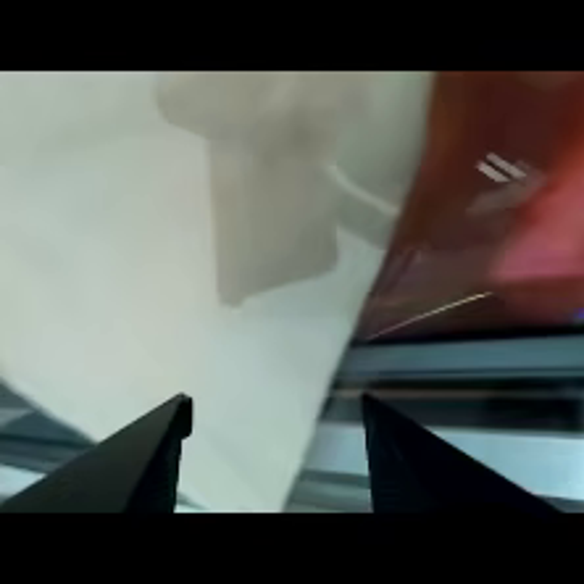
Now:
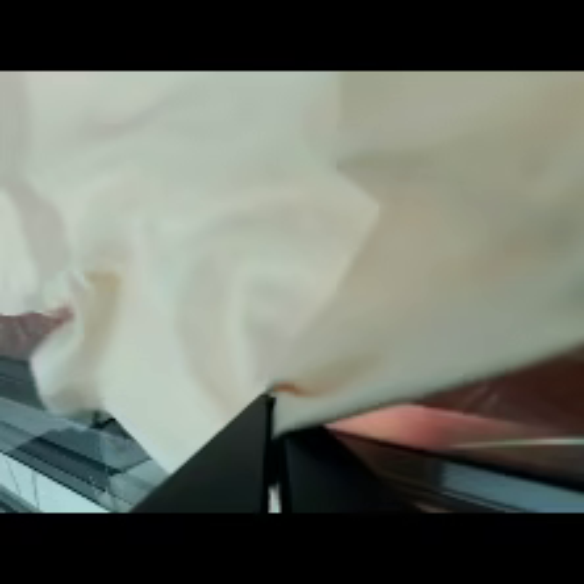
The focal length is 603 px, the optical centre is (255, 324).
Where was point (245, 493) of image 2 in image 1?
on the gripper
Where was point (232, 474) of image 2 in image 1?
on the gripper
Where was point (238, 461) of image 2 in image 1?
on the gripper
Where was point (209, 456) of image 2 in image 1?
on the gripper
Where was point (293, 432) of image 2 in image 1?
on the gripper
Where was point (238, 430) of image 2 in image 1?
on the gripper
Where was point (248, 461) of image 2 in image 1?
on the gripper
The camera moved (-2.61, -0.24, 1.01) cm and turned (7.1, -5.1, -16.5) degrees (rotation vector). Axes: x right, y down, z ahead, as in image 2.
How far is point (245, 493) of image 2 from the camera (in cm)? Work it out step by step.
Match in image 1: it moves with the camera, so can't triangulate
Depth by eye ≈ 11.1 cm
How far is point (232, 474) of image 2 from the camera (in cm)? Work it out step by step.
Match in image 1: it moves with the camera, so can't triangulate
Depth by eye ≈ 11.6 cm
